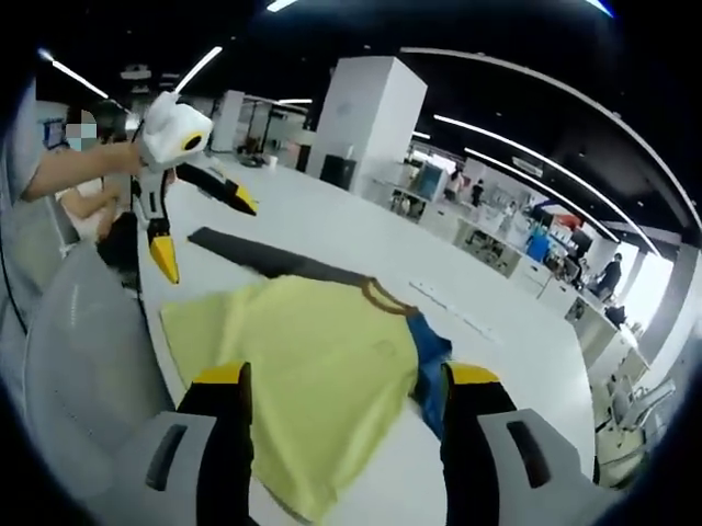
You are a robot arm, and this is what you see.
What's the distance between the spot at pixel (415, 359) and the blue sleeve located at (430, 367)?
Answer: approximately 1.3 inches
Guess how far the spot at pixel (265, 231) is from the lens.
Answer: approximately 25.1 inches
Straight-line distance, the spot at pixel (317, 380) to the black sleeve located at (274, 261)?
Answer: approximately 12.3 inches
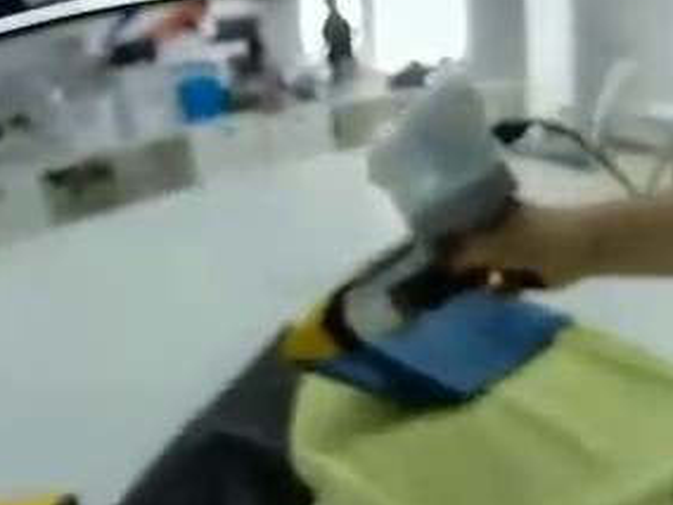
What's the distance between the spot at pixel (650, 344) and the spot at pixel (81, 437)?
Answer: approximately 21.4 inches
Guess how far the spot at pixel (8, 269) is from the lens.
Answer: approximately 31.2 inches
Straight-line distance, the white table located at (1, 399) to the spot at pixel (8, 269)?
Answer: approximately 17.9 inches
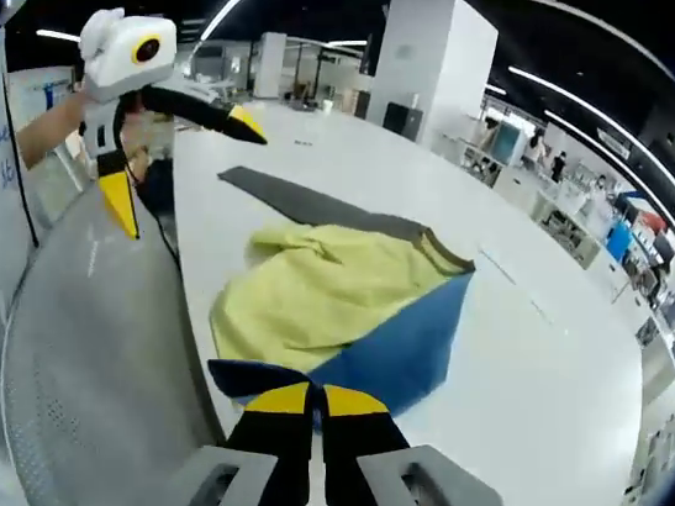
What's the distance between the flat dark grey strip located at (310, 203) and the garment located at (339, 301)?
Answer: approximately 10.2 inches
Guess how far the garment located at (339, 301) is from the lens.
Answer: approximately 13.0 inches
Straight-line distance, the spot at pixel (475, 194) to the spot at pixel (500, 263)?
Answer: approximately 17.6 inches
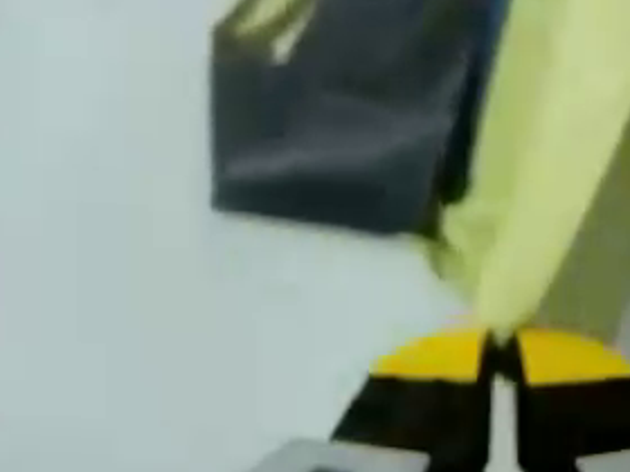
What's the distance between the spot at pixel (379, 315) and the table located at (95, 275)?
Answer: approximately 9.8 inches
Guess how far the table located at (95, 275) is from the lens.
Answer: approximately 14.7 inches
Straight-line distance, the spot at pixel (385, 423) to the spot at pixel (516, 309)?
Answer: approximately 2.2 inches
